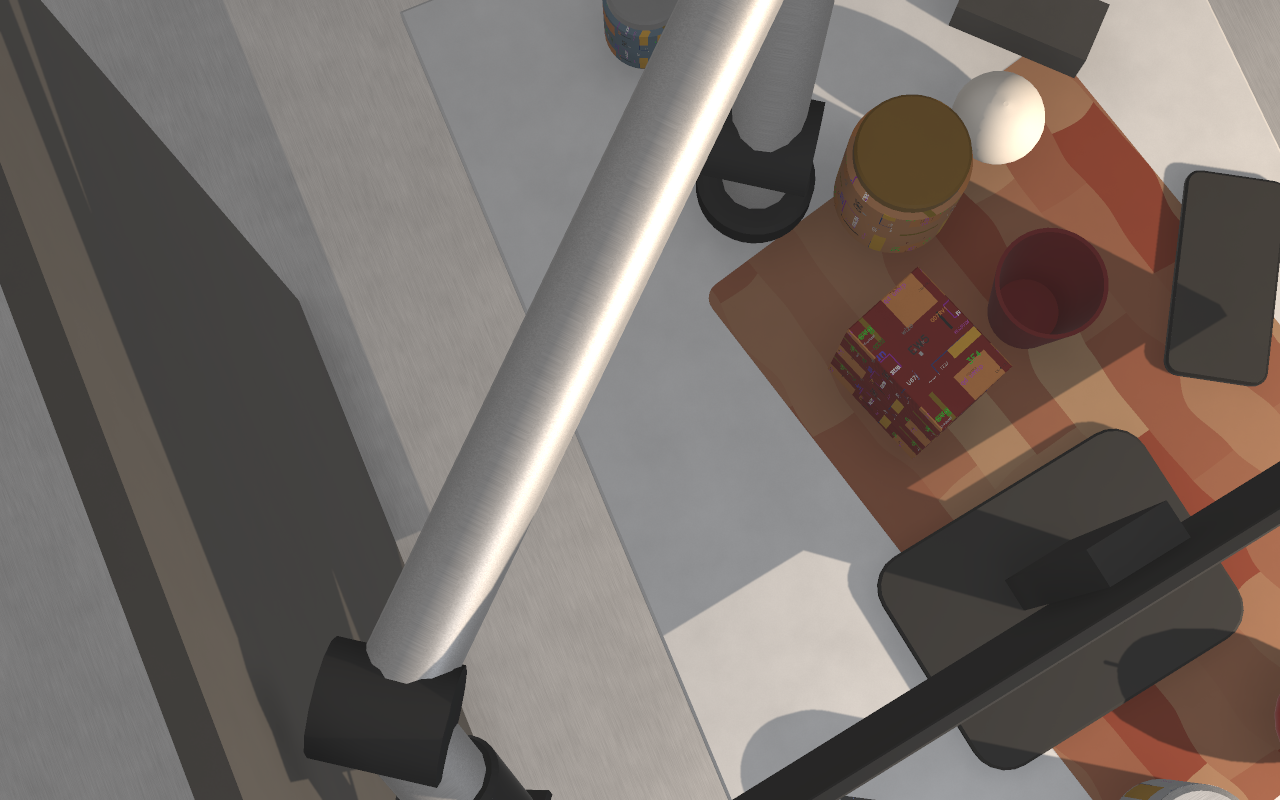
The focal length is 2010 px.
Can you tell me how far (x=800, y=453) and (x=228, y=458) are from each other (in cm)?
41.6

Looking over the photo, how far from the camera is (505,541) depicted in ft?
3.409

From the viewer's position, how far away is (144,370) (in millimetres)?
1095

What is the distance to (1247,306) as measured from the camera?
57.05 inches

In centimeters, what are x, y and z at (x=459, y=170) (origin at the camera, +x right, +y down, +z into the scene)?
(-19.9, -25.3, 221.6)

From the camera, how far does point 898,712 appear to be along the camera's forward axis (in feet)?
3.953

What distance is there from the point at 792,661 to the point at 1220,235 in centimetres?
43.8

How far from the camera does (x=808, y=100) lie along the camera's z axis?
128.6 cm

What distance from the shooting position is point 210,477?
116.4cm

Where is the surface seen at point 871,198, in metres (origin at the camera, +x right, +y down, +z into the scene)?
(0.157, -0.136, 1.361)

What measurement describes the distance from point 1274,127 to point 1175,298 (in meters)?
0.859

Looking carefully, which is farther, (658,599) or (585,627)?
(585,627)

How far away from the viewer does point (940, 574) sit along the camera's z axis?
1419 millimetres

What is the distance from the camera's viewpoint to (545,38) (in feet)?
4.896

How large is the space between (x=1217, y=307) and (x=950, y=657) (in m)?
0.319

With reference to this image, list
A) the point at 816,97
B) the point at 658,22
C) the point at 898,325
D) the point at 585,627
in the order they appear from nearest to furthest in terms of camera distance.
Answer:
the point at 898,325, the point at 658,22, the point at 816,97, the point at 585,627

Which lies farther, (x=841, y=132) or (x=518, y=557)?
(x=518, y=557)
